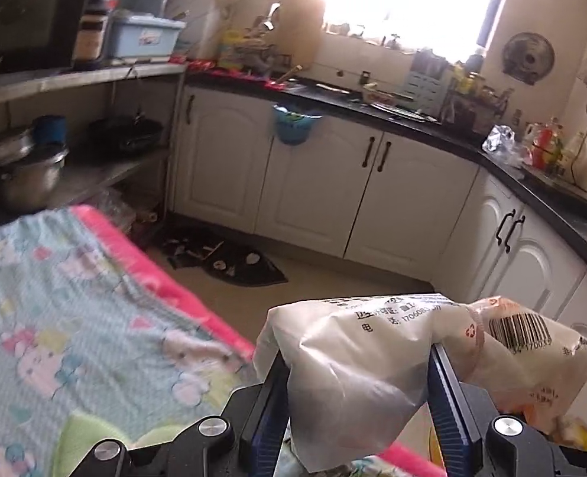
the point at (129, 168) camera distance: 1.20 m.
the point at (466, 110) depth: 1.59 m.
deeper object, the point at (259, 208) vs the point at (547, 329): The point at (259, 208).
